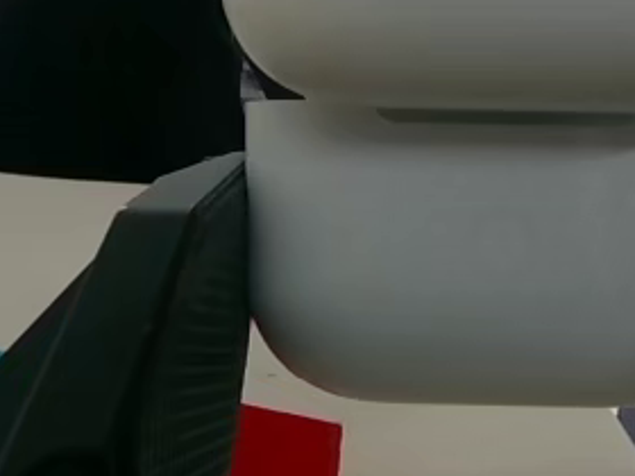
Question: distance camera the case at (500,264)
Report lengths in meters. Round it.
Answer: 0.08 meters

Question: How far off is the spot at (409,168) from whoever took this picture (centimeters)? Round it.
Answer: 9 centimeters

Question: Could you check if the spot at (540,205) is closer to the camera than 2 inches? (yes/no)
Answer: No

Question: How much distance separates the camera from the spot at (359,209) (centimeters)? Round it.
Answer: 9 centimeters

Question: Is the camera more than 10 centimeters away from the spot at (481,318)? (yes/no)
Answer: No

